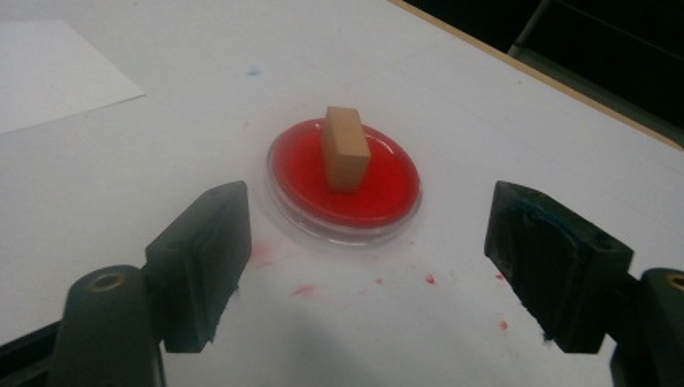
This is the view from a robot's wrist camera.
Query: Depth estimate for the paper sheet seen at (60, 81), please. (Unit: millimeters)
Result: 187 millimeters
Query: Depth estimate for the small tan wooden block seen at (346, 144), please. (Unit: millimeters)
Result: 149 millimeters
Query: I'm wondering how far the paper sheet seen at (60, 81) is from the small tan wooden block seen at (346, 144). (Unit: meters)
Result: 0.163 meters
